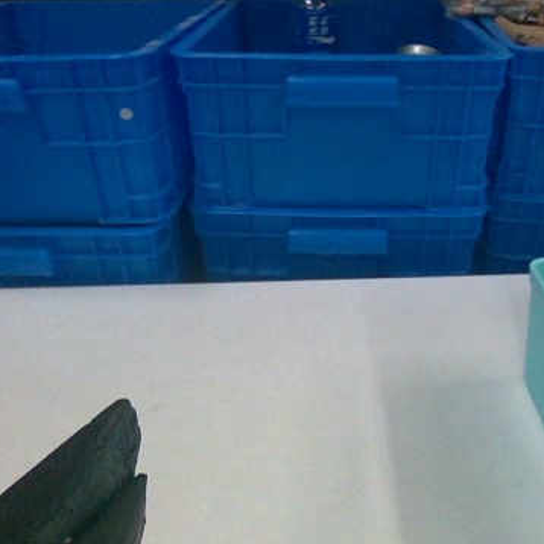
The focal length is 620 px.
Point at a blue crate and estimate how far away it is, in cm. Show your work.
Position in the image: (363, 125)
Opposite edges: (189, 102), (494, 102)
Size in pixels = 494 − 189 = 305 px
True size ≈ 29.0 cm
Depth = focal length × true size / size in pixels = 620 × 29.0 / 305 = 59.0 cm
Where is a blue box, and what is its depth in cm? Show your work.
Position in the image: (248, 245)
Opposite edges: (201, 243), (473, 245)
Size in pixels = √((473 − 201)² + (245 − 243)²) = 272 px
True size ≈ 29.1 cm
Depth = focal length × true size / size in pixels = 620 × 29.1 / 272 = 66.3 cm
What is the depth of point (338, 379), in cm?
48.3
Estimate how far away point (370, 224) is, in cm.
63.9
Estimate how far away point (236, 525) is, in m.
0.37
